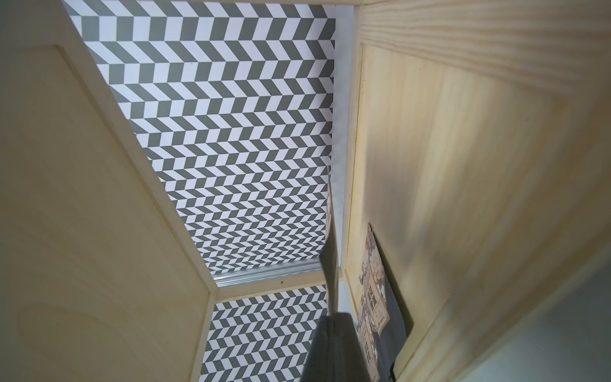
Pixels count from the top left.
The z-distance from the camera to the point at (x=108, y=60) is 30.6 cm.
As for the point at (x=452, y=238) and the point at (x=328, y=20), the farther away is the point at (x=328, y=20).
In terms of distance to the camera, between the point at (x=205, y=311) and the point at (x=402, y=103) the larger belongs to the point at (x=205, y=311).
The depth at the point at (x=228, y=354) is 59.1 cm.
